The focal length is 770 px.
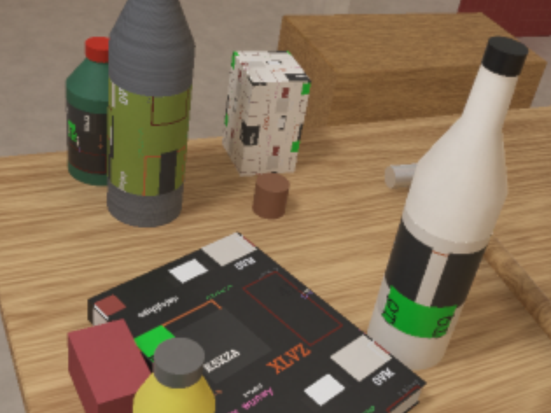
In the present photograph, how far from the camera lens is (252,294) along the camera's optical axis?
0.70 metres

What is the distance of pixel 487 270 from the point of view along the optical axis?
818mm

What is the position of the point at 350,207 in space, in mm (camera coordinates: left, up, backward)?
(-86, -1, -877)

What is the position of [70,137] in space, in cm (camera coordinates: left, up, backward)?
(20.9, 7.0, -82.0)

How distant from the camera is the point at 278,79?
836 mm

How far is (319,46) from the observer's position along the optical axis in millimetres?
1847

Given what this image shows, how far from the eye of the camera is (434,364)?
2.272ft

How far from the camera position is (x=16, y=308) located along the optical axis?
0.68m

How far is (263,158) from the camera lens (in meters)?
0.89

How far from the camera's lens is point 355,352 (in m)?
0.66

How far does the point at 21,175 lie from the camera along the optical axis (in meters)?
0.84

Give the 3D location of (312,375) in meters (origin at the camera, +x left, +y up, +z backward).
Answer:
(-0.030, -0.139, -0.631)
